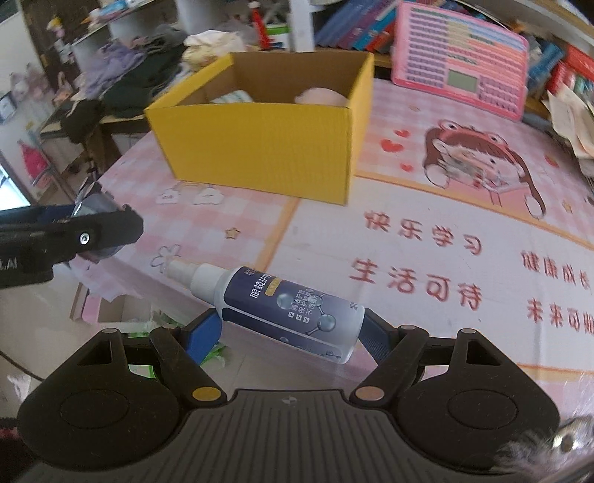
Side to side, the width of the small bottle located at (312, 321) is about 2.7 cm.
